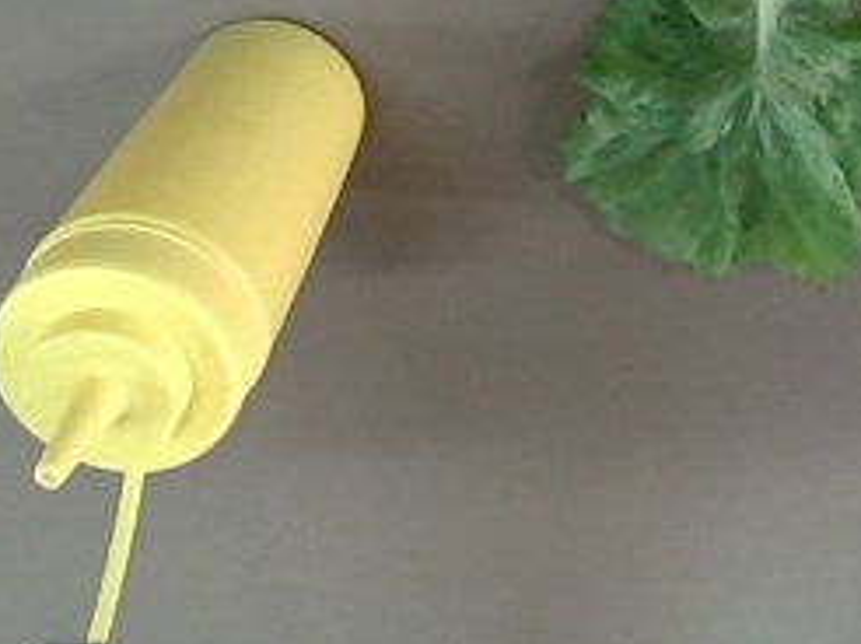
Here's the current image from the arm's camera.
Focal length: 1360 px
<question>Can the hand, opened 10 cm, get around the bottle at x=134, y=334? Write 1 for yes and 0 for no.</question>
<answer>1</answer>
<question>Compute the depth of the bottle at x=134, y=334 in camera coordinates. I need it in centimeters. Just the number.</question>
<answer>31</answer>
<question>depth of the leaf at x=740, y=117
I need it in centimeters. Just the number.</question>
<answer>45</answer>
